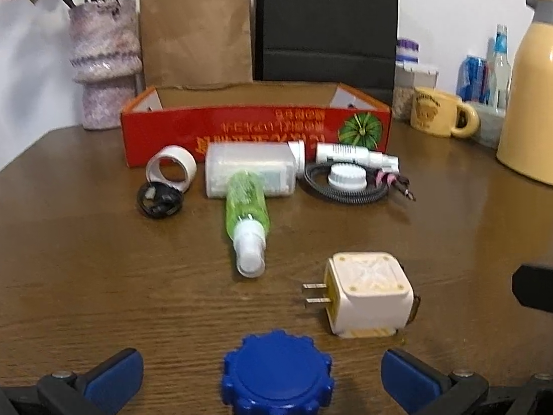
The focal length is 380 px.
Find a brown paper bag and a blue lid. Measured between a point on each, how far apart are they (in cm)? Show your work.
Brown paper bag: pixel (194, 28), depth ~ 58.4 cm
Blue lid: pixel (278, 383), depth ~ 16.0 cm
Difference across the image ~ 49.3 cm
Depth difference = 58.4 - 16.0 = 42.4 cm
Distance = sqrt(difference across the image**2 + depth difference**2) = sqrt(49.3**2 + 42.4**2) = 65.0 cm
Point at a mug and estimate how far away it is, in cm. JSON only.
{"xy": [434, 115], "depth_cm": 60.6}
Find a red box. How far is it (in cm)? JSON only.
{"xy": [316, 112], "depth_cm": 41.5}
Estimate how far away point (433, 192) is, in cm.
39.0
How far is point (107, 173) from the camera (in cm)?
42.5
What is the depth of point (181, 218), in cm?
32.3
